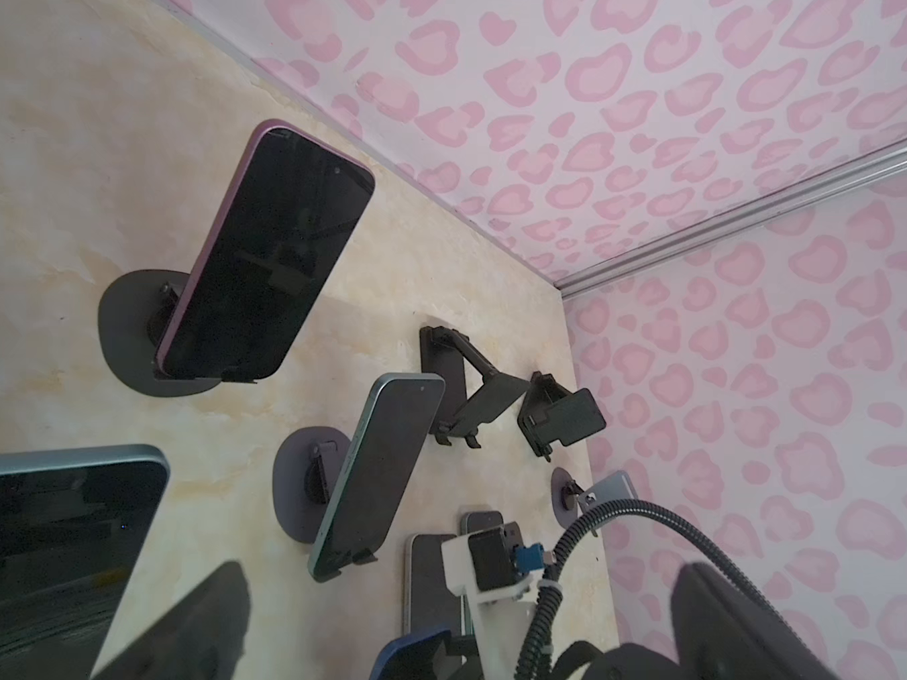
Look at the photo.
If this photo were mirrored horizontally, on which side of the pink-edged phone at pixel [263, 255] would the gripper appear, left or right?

left

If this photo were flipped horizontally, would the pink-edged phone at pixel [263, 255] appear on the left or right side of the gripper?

right

